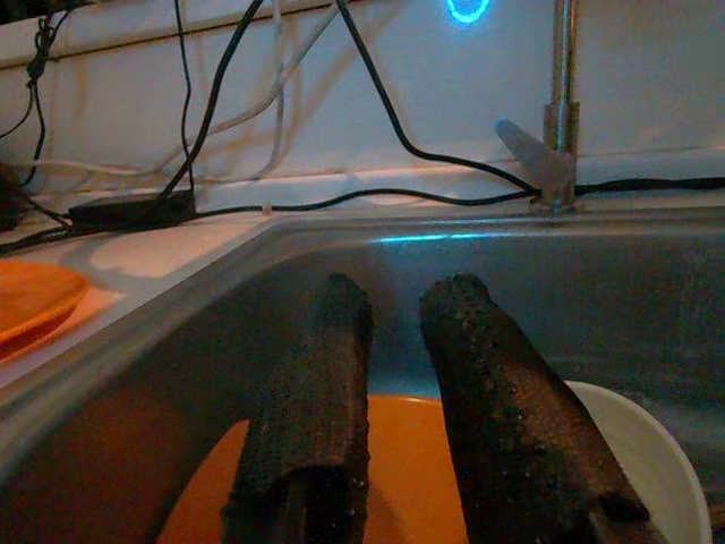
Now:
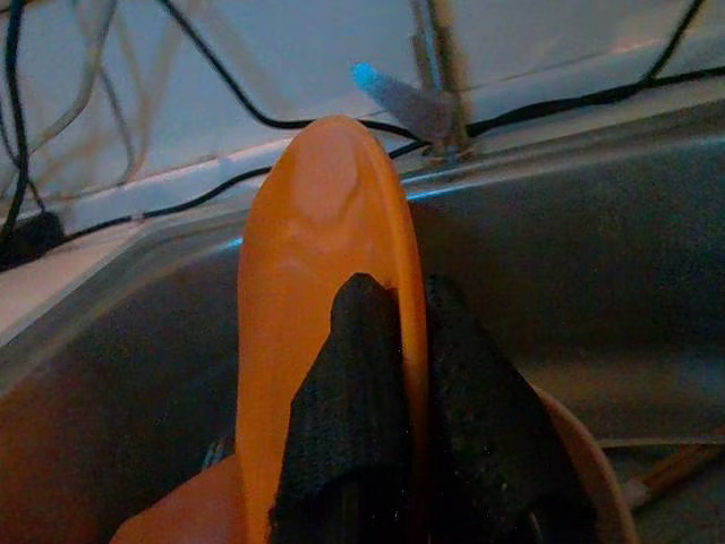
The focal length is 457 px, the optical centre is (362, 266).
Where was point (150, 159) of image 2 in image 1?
[285, 163]
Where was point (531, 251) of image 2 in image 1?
[617, 299]
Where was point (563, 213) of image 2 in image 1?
[652, 271]
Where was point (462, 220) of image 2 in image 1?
[561, 261]
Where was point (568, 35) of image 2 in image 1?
[673, 128]
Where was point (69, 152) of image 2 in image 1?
[222, 145]
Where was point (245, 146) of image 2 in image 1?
[372, 168]
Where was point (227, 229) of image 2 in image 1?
[353, 231]
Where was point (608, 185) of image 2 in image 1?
[697, 254]
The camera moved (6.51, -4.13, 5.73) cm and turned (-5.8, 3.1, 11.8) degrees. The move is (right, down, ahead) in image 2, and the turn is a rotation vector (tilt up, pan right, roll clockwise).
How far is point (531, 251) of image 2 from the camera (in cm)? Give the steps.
Match in image 1: (617, 299)
Lens distortion: small
Without the rotation = (617, 299) rotated by (5.8, -3.1, -11.8) degrees = (583, 204)
Parallax in x = 583 - 531 = 52 px
Pixels from centre = 583 - 362 = 221 px
Depth = (focal length * move right - pixels from centre * move ahead) / parallax = (457 * 6.51 - 221 * 5.73) / 52 = (2975.07 - 1266.33) / 52 = 1708.74 / 52 = 32.9 cm
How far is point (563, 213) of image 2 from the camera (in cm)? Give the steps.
Match in image 1: (652, 271)
Lens distortion: small
Without the rotation = (652, 271) rotated by (5.8, -3.1, -11.8) degrees = (612, 170)
Parallax in x = 612 - 563 = 49 px
Pixels from centre = 612 - 362 = 250 px
Depth = (focal length * move right - pixels from centre * move ahead) / parallax = (457 * 6.51 - 250 * 5.73) / 49 = (2975.07 - 1432.5) / 49 = 1542.57 / 49 = 31.5 cm
